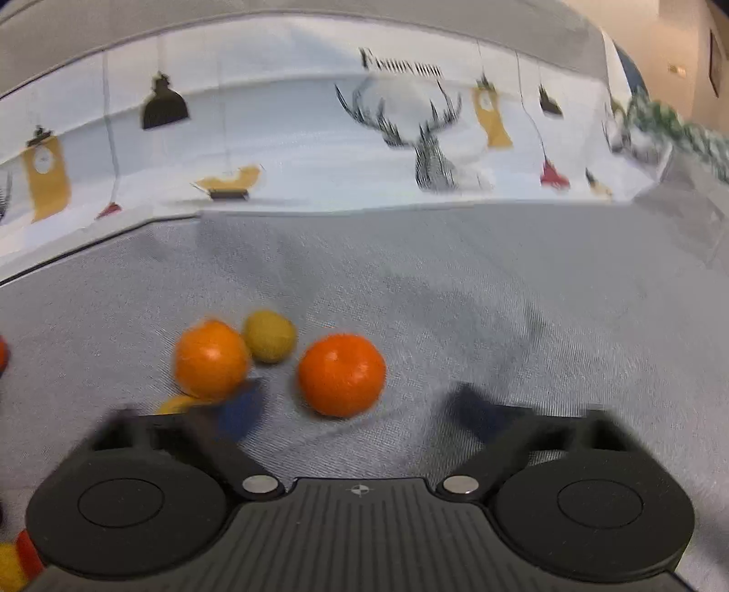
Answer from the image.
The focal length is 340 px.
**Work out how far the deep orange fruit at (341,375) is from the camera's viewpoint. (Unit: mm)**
131 mm

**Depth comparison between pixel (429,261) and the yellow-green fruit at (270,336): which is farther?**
pixel (429,261)

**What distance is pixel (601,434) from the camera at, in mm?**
70 mm

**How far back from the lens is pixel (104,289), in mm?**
181 mm

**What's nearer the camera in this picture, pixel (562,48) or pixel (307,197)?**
pixel (307,197)

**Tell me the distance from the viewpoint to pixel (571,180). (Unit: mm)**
467 mm

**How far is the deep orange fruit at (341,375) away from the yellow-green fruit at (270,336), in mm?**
43 mm

